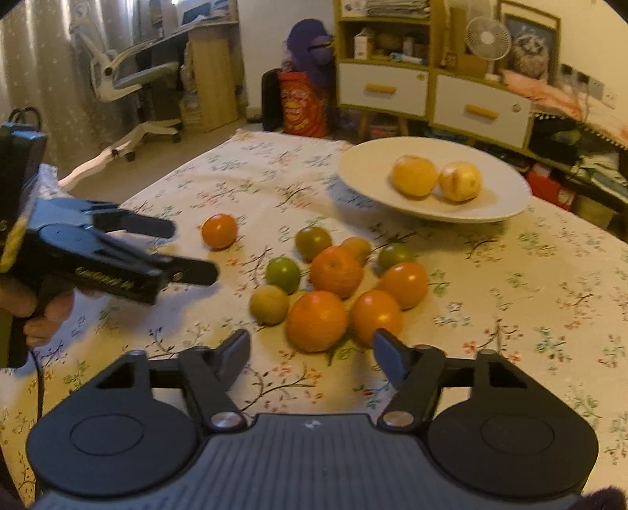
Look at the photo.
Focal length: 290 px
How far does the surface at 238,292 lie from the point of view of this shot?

~22.2 centimetres.

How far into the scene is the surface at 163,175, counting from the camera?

~122.0 centimetres.

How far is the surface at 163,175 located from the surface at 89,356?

~128.1 centimetres.

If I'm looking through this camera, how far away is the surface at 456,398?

~13.5 centimetres.

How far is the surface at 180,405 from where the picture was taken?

~14.2 centimetres.

